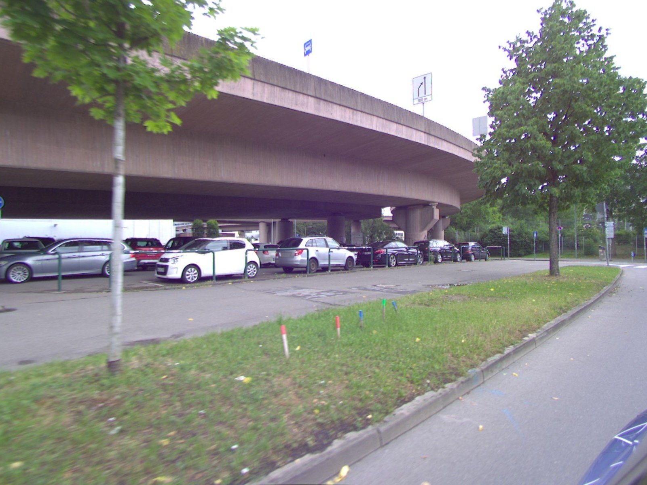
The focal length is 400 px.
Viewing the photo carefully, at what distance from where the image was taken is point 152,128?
164 inches

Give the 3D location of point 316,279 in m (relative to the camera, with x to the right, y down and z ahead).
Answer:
(-0.26, 1.22, 13.65)

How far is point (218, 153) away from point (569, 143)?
13.2 metres

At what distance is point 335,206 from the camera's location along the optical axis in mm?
42383

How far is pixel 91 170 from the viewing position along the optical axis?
13660mm

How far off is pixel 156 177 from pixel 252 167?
451 cm

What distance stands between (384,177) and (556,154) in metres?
14.6

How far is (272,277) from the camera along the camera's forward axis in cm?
1391

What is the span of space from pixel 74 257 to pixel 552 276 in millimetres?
16077

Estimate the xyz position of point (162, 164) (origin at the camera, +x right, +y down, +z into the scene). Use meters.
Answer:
(-6.34, -2.96, 15.49)

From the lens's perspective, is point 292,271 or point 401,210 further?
point 401,210

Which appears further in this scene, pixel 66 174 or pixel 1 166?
pixel 66 174

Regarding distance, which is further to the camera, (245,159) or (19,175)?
(245,159)

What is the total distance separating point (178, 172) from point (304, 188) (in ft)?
25.6

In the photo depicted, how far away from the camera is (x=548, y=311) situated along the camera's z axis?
7.49m

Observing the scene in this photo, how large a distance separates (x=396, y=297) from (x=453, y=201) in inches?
1348

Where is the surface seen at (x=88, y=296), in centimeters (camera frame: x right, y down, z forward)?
(-572, 128, 954)

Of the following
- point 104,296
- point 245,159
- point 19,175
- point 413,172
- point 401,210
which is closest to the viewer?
point 104,296

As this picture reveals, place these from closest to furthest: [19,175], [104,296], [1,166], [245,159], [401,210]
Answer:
1. [104,296]
2. [1,166]
3. [19,175]
4. [245,159]
5. [401,210]

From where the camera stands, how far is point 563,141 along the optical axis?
566 inches

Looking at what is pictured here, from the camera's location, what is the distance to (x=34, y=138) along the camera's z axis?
492 inches

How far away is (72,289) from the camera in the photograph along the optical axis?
35.9 feet

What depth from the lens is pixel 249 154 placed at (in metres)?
18.5
